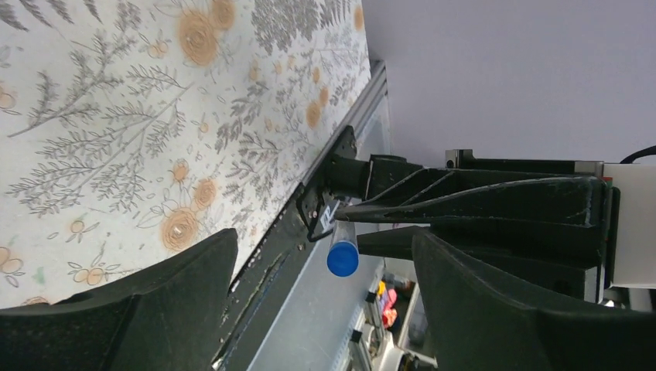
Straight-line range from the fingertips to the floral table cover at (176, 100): 20.7 centimetres.
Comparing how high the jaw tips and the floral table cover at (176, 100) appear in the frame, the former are lower.
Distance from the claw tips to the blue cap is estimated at 1.9 centimetres.
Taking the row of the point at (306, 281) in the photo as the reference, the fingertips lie above it.
